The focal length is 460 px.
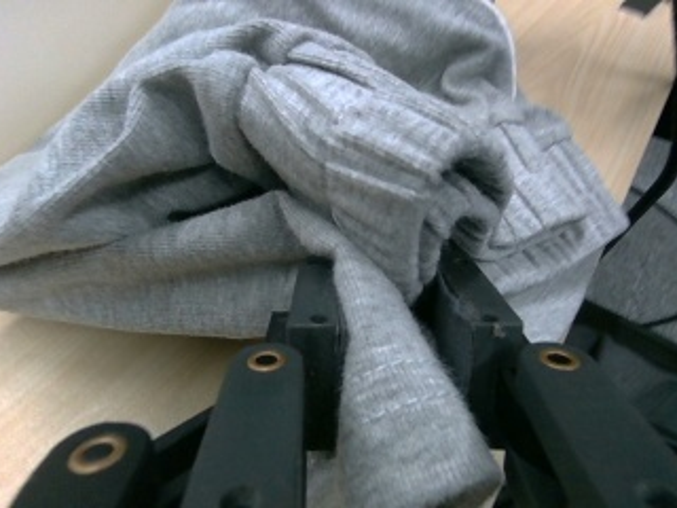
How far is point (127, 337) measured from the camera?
167 millimetres

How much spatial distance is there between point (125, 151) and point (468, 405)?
8.4 centimetres

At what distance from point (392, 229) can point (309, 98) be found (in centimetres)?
3.2

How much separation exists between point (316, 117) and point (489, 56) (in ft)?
0.339

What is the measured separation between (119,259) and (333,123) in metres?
0.067

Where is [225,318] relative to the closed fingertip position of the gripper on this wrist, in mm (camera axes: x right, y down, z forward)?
(-43, 10, 15)

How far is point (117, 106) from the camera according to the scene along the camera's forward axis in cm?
9.9

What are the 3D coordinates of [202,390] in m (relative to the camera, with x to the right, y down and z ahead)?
(-0.046, 0.046, 0.156)

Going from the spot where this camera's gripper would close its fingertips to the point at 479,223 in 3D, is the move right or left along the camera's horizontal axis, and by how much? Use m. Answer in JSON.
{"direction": "right", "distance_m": 0.021}

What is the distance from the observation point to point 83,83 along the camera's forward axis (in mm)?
196

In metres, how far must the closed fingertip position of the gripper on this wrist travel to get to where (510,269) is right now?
0.046

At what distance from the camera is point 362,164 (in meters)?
0.088

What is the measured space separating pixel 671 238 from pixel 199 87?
4.364 feet

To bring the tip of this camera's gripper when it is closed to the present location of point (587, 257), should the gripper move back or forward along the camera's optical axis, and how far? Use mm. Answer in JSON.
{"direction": "forward", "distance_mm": 39}

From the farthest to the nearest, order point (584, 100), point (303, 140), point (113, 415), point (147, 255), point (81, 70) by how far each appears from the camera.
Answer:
point (584, 100), point (81, 70), point (113, 415), point (147, 255), point (303, 140)

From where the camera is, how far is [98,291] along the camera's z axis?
0.447 ft

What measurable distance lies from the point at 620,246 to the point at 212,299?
3.935ft

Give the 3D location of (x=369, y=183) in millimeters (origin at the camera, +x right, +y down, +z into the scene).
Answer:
(6, -13, 87)

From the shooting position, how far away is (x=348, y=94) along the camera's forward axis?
94 mm

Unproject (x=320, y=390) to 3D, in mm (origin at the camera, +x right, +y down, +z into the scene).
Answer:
(-3, 23, 77)

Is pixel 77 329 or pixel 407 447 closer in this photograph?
pixel 407 447

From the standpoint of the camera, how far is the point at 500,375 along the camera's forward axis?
2.99 inches

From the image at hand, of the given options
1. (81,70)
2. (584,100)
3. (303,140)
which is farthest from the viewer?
(584,100)

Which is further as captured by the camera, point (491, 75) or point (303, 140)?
point (491, 75)

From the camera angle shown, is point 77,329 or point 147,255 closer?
point 147,255

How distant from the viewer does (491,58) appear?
16.4 centimetres

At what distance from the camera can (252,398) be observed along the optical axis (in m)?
0.061
